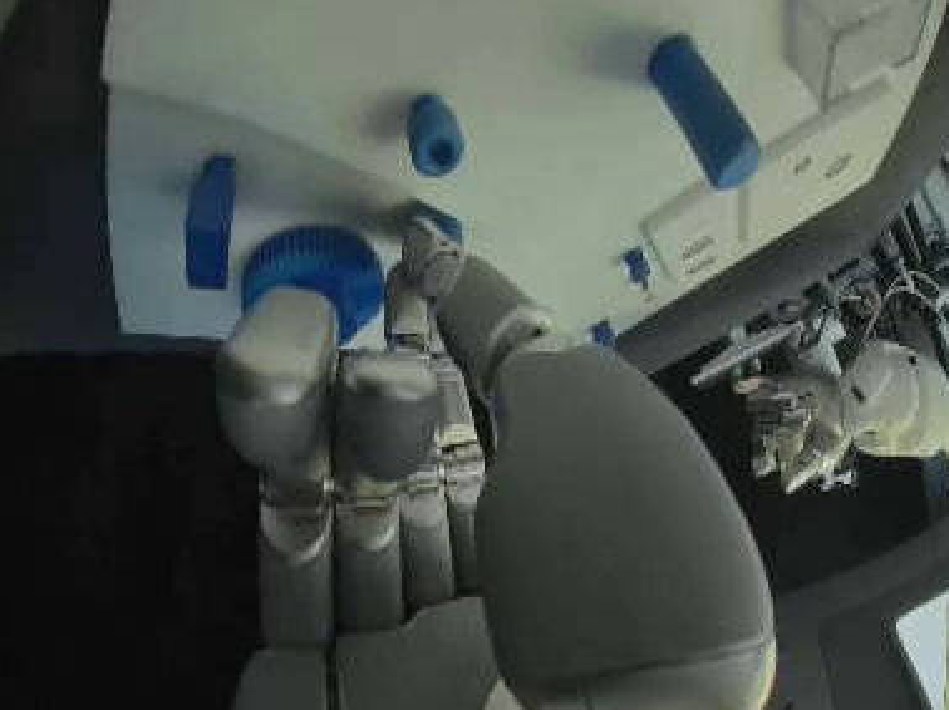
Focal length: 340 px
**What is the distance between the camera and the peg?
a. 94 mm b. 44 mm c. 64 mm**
c. 64 mm

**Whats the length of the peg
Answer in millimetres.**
18 mm

